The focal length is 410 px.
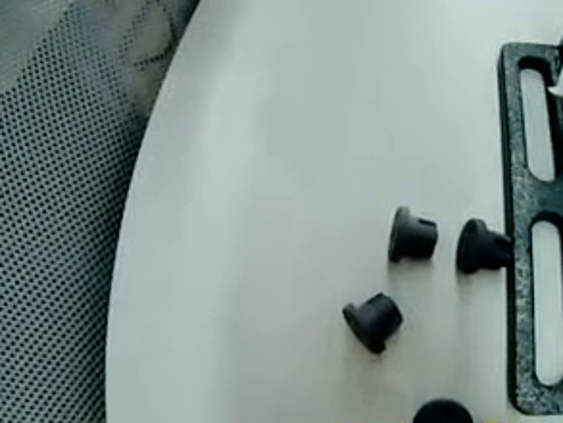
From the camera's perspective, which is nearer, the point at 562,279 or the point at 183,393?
the point at 562,279

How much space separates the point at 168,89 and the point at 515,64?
0.179 meters

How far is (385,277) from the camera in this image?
5.54 inches

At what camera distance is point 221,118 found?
19.6cm

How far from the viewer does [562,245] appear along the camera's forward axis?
11.8 cm

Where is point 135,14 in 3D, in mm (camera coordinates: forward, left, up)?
(245, 110, 128)

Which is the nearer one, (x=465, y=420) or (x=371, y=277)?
(x=465, y=420)

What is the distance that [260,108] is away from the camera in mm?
189

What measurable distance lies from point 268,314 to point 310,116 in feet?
0.279

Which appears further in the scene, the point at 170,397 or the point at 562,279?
the point at 170,397

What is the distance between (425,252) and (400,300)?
19mm

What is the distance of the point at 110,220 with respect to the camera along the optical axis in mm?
228

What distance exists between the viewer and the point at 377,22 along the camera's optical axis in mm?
186

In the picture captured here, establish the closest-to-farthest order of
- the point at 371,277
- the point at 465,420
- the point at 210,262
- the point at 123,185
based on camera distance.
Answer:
1. the point at 465,420
2. the point at 371,277
3. the point at 210,262
4. the point at 123,185

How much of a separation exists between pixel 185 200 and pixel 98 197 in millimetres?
77

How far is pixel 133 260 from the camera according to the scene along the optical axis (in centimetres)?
18.7

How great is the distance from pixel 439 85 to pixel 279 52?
8.4cm

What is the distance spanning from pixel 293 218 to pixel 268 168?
1.05 inches

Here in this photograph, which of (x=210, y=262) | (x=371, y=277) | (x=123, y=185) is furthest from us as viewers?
(x=123, y=185)

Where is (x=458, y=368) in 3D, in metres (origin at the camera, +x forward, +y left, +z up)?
(0.120, -0.057, -0.053)

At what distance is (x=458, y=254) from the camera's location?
0.425 feet

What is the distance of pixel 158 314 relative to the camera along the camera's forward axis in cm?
17.2

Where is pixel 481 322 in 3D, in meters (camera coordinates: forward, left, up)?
(0.123, -0.066, -0.038)
